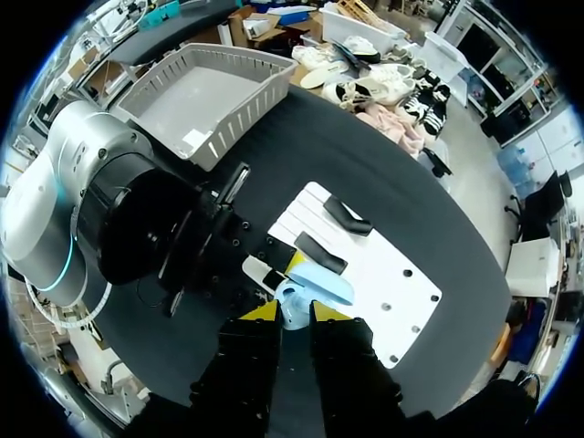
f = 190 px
Measured from the camera, the farther of pixel column 359, row 89 and pixel column 456, row 267 is pixel column 359, row 89.
Looking through the camera, pixel column 192, row 88 is about 31.1 centimeters away.
The z-distance from the camera to pixel column 294, row 81 is 60.3 centimeters.
The actual distance between pixel column 192, row 88 and pixel column 396, row 325 is close to 62.8 centimeters.
From the lens, pixel column 380, row 297 is about 24.9 centimeters away.
The 3D distance between pixel column 359, row 89 and pixel column 380, row 297 comes to 61.7 centimeters.
Along the camera's viewing axis, pixel column 420, row 354 is 24.1 centimeters out.
A string stretched from pixel column 294, row 81 to pixel column 420, row 354 would measure 92.3 centimeters.
